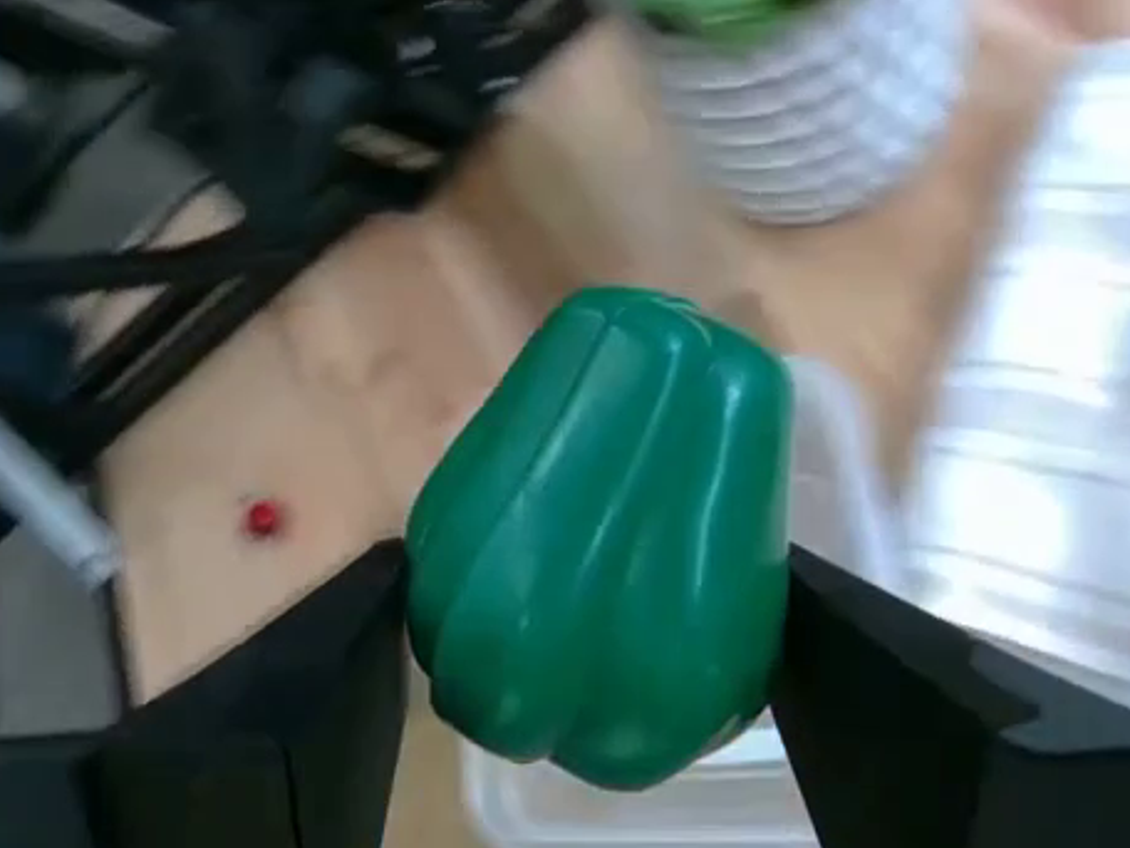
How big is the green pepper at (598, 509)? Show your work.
Real size ≈ 5.8 cm
Endpoints: (591, 781), (604, 288)
Size in the image = √((604 - 591)² + (781 - 288)²) = 493 px
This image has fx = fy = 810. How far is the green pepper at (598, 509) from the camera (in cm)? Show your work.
Depth = focal length × real size / size in the image = 810 × 5.8 / 493 = 9.5 cm
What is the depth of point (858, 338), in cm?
36.3
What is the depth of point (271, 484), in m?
0.523
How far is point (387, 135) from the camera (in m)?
0.352
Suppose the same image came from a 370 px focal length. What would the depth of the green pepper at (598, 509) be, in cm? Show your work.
Depth = focal length × real size / size in the image = 370 × 5.8 / 493 = 4.4 cm
